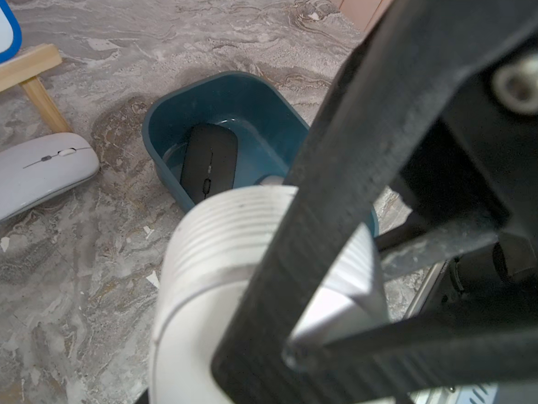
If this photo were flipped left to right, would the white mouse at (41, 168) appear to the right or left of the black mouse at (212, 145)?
right
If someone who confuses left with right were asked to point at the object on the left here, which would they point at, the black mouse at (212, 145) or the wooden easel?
the black mouse
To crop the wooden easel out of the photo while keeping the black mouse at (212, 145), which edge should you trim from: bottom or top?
top
